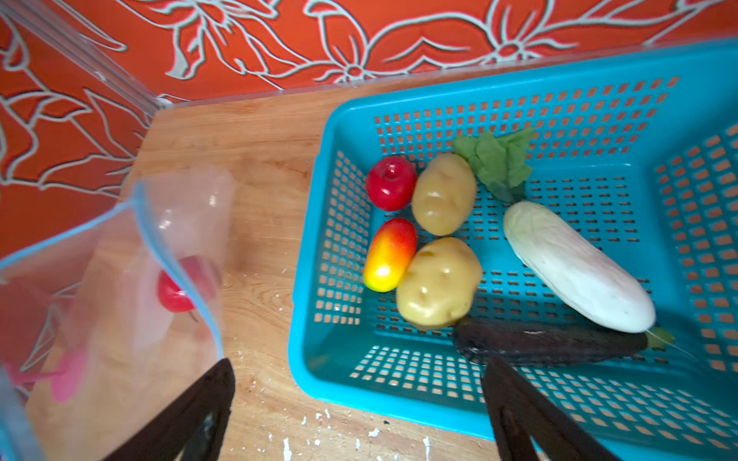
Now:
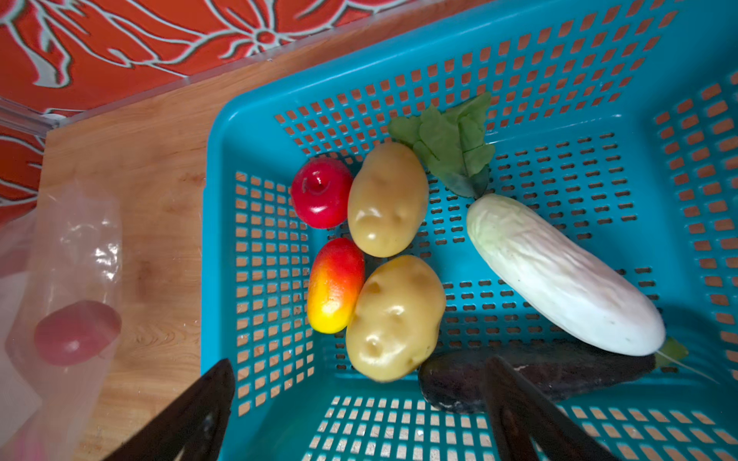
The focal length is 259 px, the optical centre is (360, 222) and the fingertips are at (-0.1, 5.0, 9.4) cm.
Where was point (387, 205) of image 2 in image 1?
[448, 193]
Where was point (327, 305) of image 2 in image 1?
[384, 265]
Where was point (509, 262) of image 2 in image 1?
[536, 248]
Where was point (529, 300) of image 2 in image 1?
[549, 282]
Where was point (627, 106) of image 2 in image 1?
[634, 158]
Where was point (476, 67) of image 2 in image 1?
[526, 108]
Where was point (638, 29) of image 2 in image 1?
[641, 101]
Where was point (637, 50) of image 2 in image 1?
[641, 116]
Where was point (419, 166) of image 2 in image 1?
[472, 175]
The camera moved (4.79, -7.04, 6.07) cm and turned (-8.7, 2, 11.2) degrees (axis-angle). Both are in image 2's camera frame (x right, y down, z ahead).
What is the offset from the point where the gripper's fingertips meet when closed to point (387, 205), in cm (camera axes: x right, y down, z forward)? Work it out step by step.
Same point in image 1: (448, 193)
Lens distortion: small
With the camera's turn undone = (448, 193) rotated by (8.7, -2, -11.2) degrees = (430, 137)
Shift in y = 137 − 205 = -68 px
Pixels from centre = 137 − 222 = -85 px
Depth = (focal length × move down − pixels from centre × move ahead) / shift = (259 × (-7.04) − (-85) × 6.07) / (-68) = (-1823.36 − (-515.95)) / (-68) = -1307.41 / (-68) = 19.2 cm
Right of the camera = (x − centre x) × depth / focal length = (387 − 360) × 19.2 / 259 = 2.0 cm
Down from the camera = (y − centre y) × depth / focal length = (205 − 222) × 19.2 / 259 = -1.3 cm
From the fingertips = (right, down, depth) − fingertips = (2.0, -1.3, 19.2) − (-0.1, 5.0, 9.4) = (2.1, -6.3, 9.8) cm
Between the fingers? no
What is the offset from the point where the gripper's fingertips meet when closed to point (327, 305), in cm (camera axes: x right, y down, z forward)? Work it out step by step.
Same point in image 1: (384, 265)
Lens distortion: small
With the camera's turn undone = (384, 265) rotated by (8.7, -2, -11.2) degrees = (379, 221)
Shift in y = 221 − 305 = -84 px
Pixels from centre = 221 − 222 = -1 px
Depth = (focal length × move down − pixels from centre × move ahead) / shift = (259 × (-7.04) − (-1) × 6.07) / (-84) = (-1823.36 − (-6.07)) / (-84) = -1817.29 / (-84) = 21.6 cm
Right of the camera ≈ -2.7 cm
Down from the camera ≈ 6.5 cm
From the fingertips = (right, down, depth) − fingertips = (-2.7, 6.5, 21.6) − (-0.1, 5.0, 9.4) = (-2.6, 1.5, 12.2) cm
Between the fingers? no
